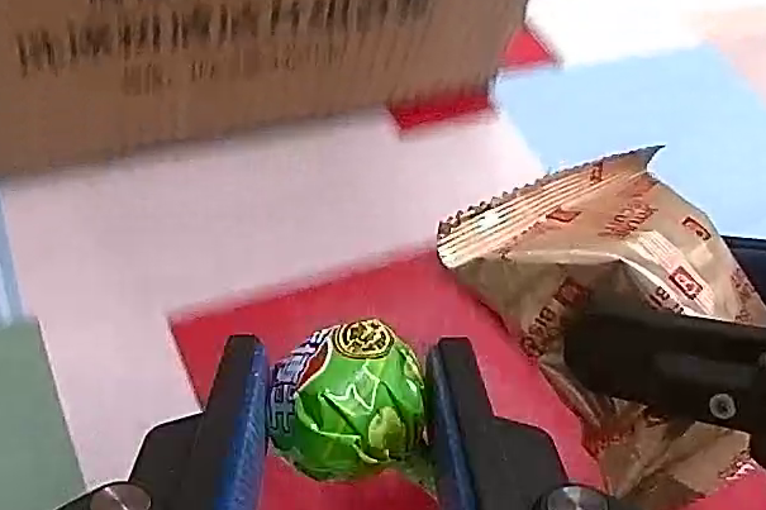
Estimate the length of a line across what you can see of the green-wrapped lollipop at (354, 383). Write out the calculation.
Physical size ≈ 2.5 cm
Edges: (349, 481), (358, 319)
Size in the image = √((358 - 349)² + (481 - 319)²) = 162 px
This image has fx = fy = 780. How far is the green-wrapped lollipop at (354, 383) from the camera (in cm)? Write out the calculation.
Depth = focal length · physical size / size in the image = 780 · 2.5 / 162 = 12.0 cm
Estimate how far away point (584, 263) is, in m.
0.16
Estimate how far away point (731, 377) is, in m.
0.12
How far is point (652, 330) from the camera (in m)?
0.14
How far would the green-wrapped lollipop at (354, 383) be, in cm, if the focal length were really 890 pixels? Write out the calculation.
Depth = focal length · physical size / size in the image = 890 · 2.5 / 162 = 13.7 cm
